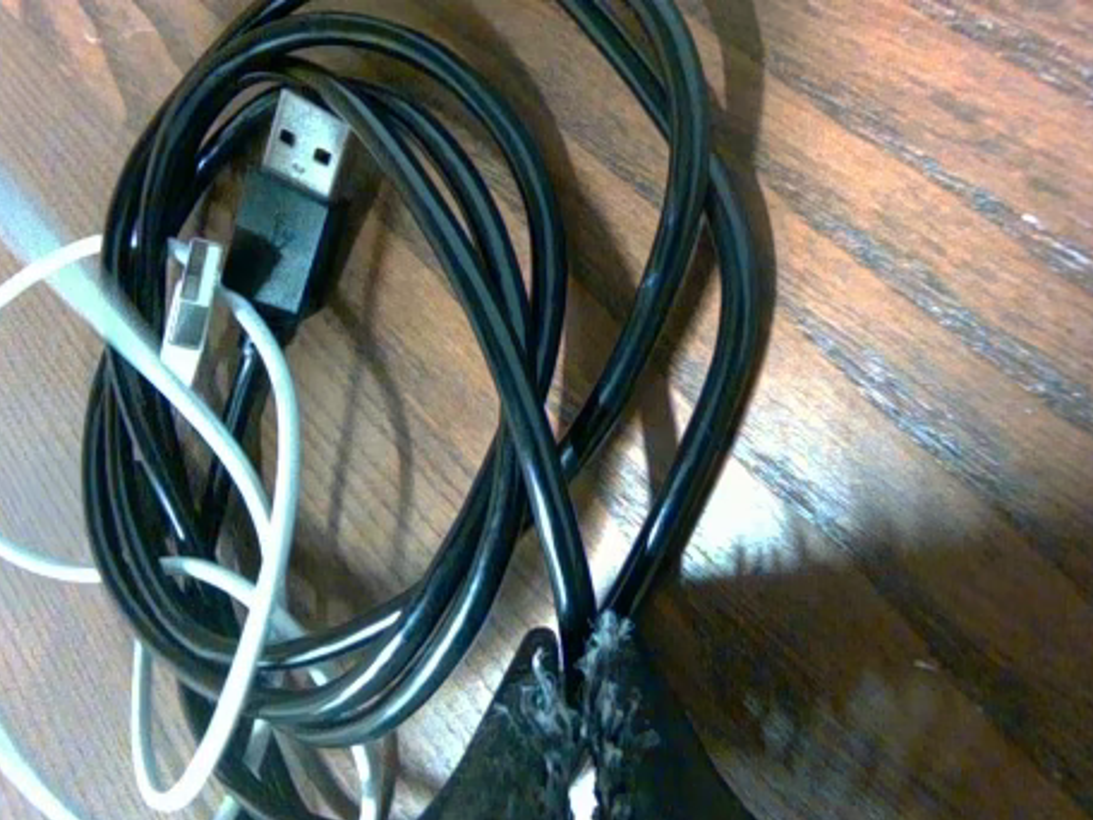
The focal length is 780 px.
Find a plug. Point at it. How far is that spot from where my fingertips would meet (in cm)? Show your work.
Where the fingertips would meet: pixel (569, 714), depth ≈ 9.5 cm
Plug: pixel (293, 212), depth ≈ 11.8 cm
Forward = object depth − fingertip depth = 11.8 − 9.5 = 2.3 cm
Right of the fingertips ≈ -4.2 cm
Down from the fingertips ≈ -6.8 cm
Distance = √(forward² + right² + down²) = √(2.3² + (-4.2)² + (-6.8)²) = 8.3 cm
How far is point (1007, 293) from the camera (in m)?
0.07
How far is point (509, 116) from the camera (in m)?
0.10
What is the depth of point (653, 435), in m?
0.09
